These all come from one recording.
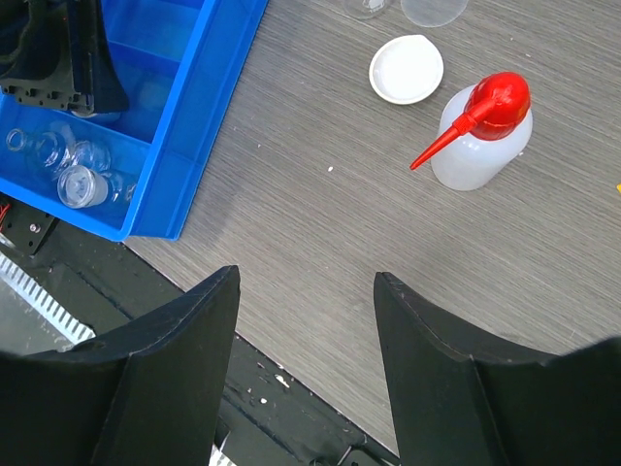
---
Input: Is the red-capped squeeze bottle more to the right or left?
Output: right
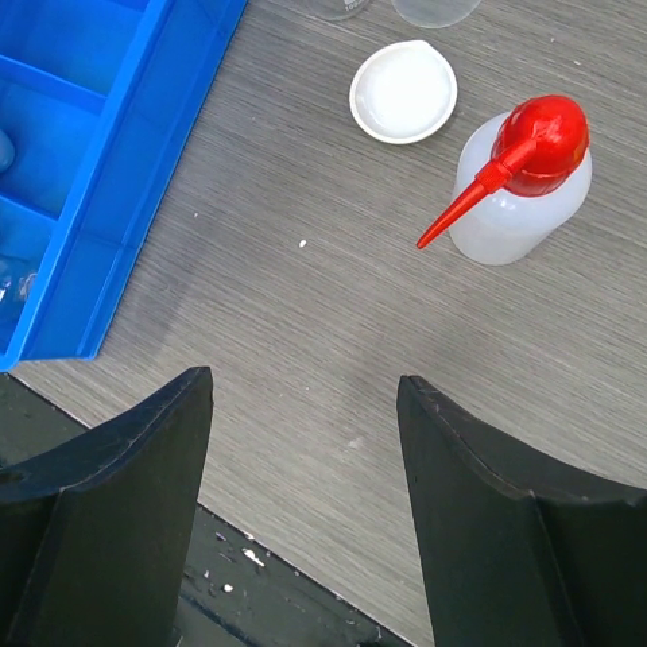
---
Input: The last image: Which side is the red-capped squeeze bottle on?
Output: right
